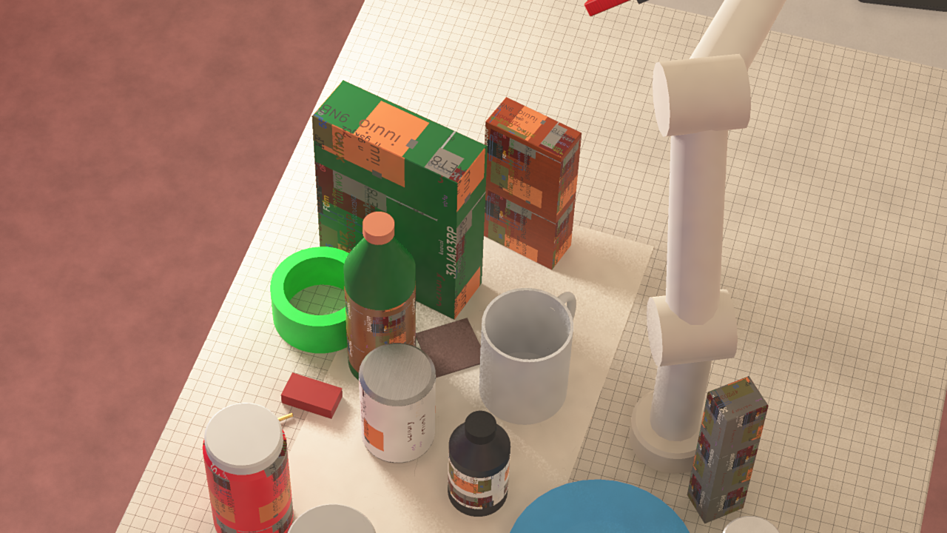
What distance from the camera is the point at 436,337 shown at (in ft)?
6.88

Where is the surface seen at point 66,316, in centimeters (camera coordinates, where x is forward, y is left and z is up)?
(317.9, 64.1, -7.9)

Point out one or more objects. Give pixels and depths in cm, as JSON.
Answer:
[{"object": "block", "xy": [311, 395], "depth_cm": 203.5}, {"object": "box", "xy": [403, 184], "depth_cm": 198.9}]

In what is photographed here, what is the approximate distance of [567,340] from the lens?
1967mm

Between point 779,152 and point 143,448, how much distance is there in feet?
3.95

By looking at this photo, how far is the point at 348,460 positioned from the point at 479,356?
0.598 feet

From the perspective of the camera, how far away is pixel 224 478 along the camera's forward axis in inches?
72.33

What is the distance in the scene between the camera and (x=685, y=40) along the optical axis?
237.4cm

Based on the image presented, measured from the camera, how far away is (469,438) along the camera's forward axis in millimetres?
1893

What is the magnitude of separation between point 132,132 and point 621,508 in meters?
1.69

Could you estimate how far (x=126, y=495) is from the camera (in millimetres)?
2981

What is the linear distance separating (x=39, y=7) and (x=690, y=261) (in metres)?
2.08

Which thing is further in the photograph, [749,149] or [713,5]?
[713,5]

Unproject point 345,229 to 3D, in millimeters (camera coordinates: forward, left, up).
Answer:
(2104, 134, 38)

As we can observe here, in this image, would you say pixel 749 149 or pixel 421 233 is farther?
pixel 749 149

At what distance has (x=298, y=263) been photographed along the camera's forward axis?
2.10 meters

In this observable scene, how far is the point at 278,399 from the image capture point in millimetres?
2050

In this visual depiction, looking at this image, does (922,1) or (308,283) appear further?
(922,1)
